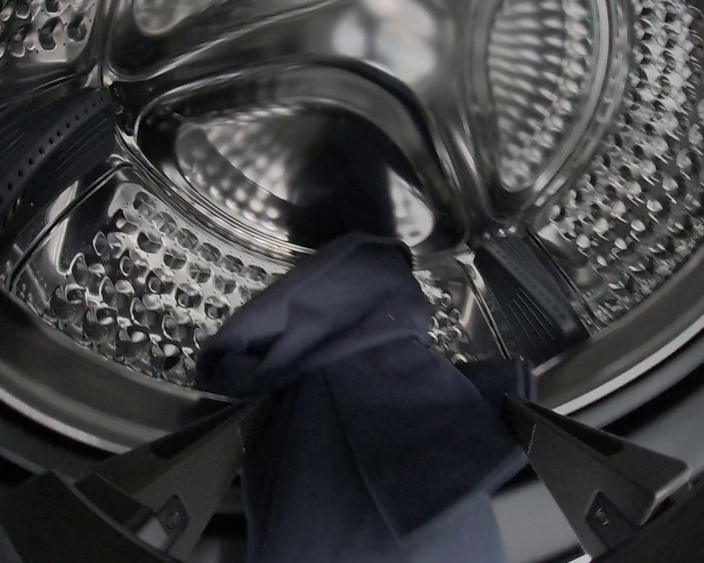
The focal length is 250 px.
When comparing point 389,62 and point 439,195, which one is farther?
point 439,195

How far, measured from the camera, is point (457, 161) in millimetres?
217

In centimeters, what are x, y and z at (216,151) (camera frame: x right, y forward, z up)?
(-12.9, 20.0, 11.9)

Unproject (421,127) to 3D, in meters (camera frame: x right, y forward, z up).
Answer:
(0.060, 0.192, 0.139)

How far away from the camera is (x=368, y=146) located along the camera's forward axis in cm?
21.0

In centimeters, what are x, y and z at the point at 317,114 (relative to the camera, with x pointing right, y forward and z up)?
(-3.3, 18.7, 14.4)

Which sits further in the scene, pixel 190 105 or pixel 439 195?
pixel 439 195

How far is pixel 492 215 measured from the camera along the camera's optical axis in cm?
25.5

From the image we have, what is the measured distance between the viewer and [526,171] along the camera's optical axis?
0.221 meters

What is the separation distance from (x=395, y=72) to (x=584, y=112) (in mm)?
207

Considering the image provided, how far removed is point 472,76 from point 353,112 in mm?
107

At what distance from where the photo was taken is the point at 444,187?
24.0 centimetres

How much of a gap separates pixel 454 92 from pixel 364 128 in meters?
0.085

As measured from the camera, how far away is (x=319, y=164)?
0.700ft

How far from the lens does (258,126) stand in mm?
191

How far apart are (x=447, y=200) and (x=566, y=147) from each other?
15.7cm

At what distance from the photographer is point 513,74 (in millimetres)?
145

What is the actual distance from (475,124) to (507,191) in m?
0.096

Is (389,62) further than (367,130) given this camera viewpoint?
No

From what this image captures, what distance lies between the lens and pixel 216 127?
0.617 feet
